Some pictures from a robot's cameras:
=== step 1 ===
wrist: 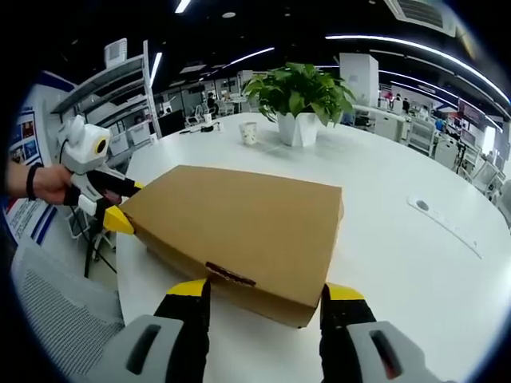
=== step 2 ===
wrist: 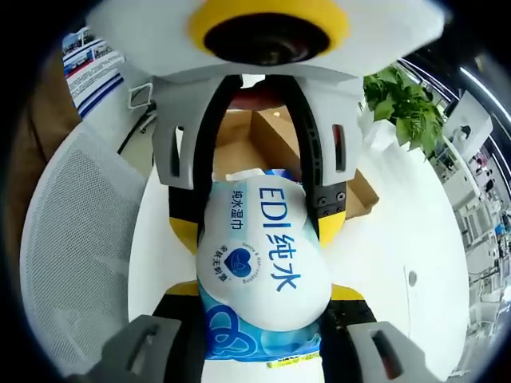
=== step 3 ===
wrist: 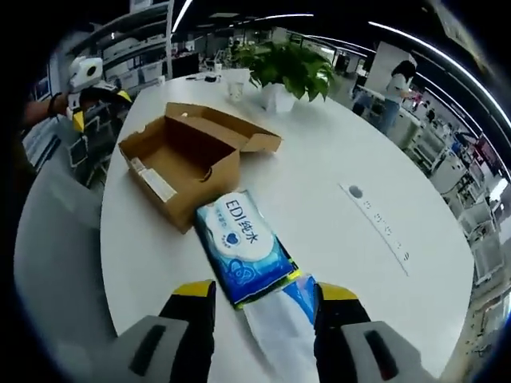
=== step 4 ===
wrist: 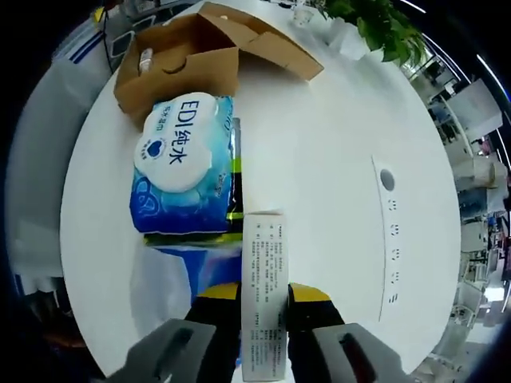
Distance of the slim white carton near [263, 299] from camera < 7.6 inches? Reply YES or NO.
YES
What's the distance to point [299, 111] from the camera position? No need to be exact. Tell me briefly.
Somewhere near 9 inches.
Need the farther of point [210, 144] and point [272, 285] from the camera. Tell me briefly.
Point [210, 144] is further.
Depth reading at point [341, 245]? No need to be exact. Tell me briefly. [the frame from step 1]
Roughly 9 inches.
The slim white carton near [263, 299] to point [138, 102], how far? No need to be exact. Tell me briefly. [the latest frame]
About 9 inches, straight-line.
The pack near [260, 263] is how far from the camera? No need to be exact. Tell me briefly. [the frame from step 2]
Estimated at 3 inches.
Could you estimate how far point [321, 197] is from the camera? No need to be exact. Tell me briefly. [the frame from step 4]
Roughly 8 inches.
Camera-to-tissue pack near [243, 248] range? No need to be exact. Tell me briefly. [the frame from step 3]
It's about 8 inches away.
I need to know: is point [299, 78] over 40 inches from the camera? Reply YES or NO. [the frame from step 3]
NO
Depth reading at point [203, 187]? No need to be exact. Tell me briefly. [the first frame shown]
Its depth is about 7 inches.
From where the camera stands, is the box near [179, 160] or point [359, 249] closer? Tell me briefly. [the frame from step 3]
That's point [359, 249].
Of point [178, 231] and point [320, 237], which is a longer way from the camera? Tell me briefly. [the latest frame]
point [320, 237]
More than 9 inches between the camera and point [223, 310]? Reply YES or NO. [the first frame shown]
NO
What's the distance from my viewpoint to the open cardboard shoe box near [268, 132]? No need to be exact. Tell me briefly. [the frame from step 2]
It's roughly 12 inches from the lens.
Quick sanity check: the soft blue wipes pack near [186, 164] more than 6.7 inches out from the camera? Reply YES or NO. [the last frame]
NO
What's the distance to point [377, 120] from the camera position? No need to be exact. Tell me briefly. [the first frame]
Point [377, 120] sits about 84 inches away.
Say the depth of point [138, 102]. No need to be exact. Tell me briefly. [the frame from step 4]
5 inches or so.
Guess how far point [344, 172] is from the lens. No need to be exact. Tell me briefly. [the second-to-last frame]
Roughly 17 inches.
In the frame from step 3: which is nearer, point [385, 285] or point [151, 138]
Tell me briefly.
Pretty sure it's point [385, 285].
